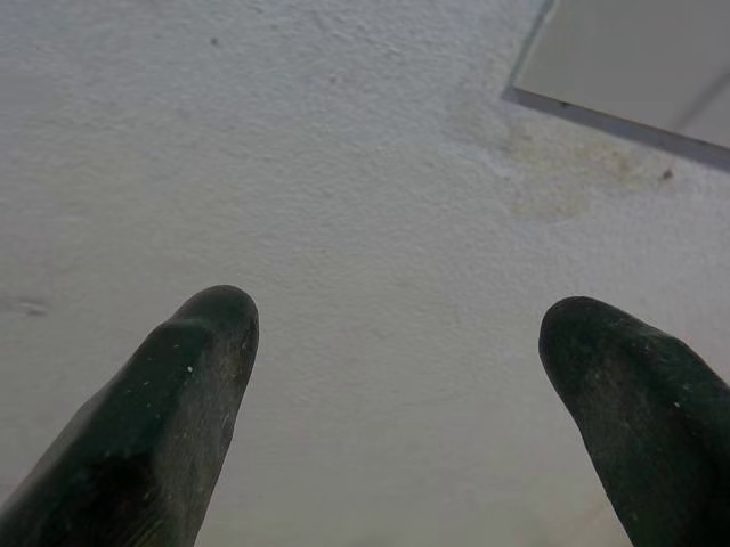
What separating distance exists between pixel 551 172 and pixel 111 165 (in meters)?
0.18

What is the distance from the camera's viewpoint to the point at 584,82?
6.84 inches

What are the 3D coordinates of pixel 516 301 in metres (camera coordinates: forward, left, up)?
(0.249, -0.079, -0.014)

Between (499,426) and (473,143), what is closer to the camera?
(473,143)

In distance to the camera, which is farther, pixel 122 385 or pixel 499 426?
pixel 499 426

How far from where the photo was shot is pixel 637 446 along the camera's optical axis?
71mm

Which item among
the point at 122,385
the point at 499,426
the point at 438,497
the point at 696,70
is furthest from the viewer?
the point at 438,497

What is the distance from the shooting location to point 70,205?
0.644ft

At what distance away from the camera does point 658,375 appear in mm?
68

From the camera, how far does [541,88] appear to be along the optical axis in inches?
6.89

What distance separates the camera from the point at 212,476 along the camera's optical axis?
78 mm

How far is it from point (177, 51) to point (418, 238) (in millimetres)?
124

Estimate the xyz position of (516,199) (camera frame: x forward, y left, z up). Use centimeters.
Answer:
(20.8, -6.6, 3.4)

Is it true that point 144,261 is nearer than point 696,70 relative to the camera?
No

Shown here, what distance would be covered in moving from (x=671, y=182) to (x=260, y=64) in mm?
182

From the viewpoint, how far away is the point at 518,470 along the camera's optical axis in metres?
0.37

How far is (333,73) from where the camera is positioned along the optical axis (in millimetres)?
168

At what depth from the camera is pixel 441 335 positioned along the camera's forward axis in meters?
0.26

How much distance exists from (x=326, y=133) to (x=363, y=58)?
0.03m

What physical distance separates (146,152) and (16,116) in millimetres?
46

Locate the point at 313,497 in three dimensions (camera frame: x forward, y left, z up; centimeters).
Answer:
(38.0, 4.7, -18.3)

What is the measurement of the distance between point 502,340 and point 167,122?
20.5 cm

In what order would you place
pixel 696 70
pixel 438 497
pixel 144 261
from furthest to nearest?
pixel 438 497
pixel 144 261
pixel 696 70
